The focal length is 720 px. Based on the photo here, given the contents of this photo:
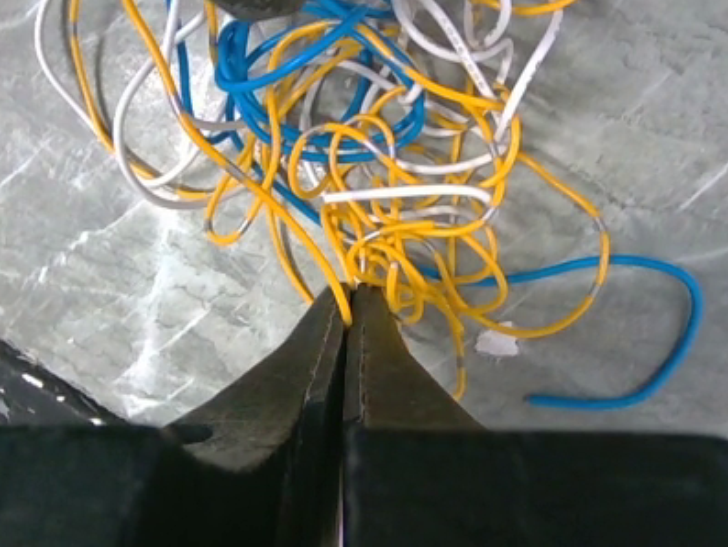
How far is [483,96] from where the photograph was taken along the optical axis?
147 mm

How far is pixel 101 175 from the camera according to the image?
181 mm

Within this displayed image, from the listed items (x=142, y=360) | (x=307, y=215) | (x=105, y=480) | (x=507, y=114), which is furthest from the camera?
(x=142, y=360)

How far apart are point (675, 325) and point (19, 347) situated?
6.59 inches

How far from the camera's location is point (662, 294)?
158 mm

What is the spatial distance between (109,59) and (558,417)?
138 millimetres

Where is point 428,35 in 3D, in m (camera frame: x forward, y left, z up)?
(0.152, -0.014, 0.051)

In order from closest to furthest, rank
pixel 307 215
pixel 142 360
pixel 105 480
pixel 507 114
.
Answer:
pixel 105 480 < pixel 507 114 < pixel 307 215 < pixel 142 360

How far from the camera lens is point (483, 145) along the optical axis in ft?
0.504

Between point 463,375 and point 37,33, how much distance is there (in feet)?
0.435

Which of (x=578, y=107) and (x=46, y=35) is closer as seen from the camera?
(x=578, y=107)

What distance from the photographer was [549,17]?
0.148 meters

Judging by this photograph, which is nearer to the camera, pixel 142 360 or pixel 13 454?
pixel 13 454

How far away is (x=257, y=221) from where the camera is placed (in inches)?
6.87

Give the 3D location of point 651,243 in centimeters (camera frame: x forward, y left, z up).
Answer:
(15.5, -6.3, 0.7)

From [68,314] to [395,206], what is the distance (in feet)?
0.322

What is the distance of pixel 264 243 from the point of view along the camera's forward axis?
0.576 feet

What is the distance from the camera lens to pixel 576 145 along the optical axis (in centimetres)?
15.4

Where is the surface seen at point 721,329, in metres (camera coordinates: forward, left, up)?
(0.157, -0.078, -0.012)

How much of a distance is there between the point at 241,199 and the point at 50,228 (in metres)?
0.054

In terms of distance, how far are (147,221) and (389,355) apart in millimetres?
99

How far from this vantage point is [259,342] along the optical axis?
0.597 ft

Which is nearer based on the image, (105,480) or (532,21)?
(105,480)
